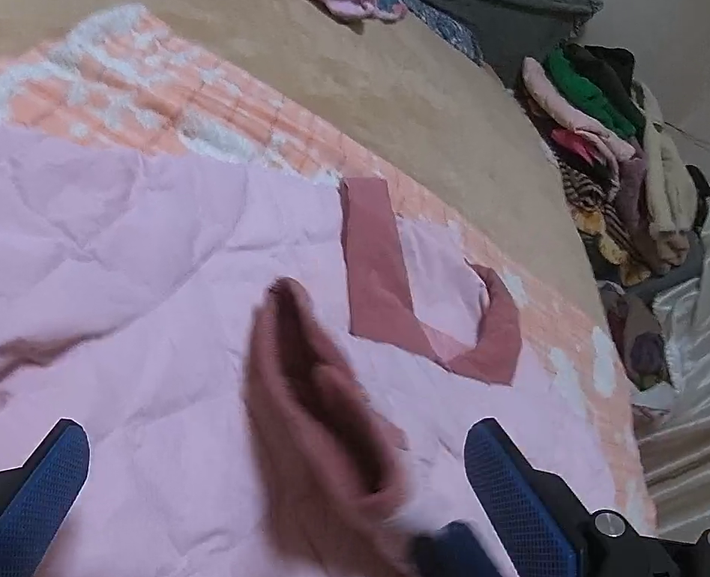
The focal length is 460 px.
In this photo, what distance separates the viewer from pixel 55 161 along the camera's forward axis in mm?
219

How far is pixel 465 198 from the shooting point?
0.673 metres

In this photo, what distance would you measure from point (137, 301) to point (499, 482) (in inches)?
7.56

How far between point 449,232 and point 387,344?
0.924ft

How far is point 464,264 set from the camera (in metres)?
0.461

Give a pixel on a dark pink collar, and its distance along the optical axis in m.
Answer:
(382, 287), 0.347 m

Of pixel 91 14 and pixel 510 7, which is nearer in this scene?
pixel 91 14

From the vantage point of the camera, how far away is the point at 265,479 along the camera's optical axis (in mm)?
219

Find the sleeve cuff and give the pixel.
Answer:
(313, 415)

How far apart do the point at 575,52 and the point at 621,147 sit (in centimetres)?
43.1

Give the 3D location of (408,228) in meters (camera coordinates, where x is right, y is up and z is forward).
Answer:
(0.050, 0.055, 0.418)

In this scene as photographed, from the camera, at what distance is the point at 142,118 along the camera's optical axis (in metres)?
0.326

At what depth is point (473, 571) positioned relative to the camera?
16.2cm

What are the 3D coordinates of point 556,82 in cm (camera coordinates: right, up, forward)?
(82.2, 79.6, 156.3)

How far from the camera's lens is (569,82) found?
1510 millimetres

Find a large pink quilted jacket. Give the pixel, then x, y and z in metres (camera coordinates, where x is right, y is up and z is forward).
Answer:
(140, 288), at (-0.111, 0.001, 0.222)

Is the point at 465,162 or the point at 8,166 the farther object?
the point at 465,162

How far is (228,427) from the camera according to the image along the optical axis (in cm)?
22.0

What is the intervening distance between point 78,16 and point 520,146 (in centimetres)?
108.9

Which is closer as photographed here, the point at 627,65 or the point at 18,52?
the point at 18,52
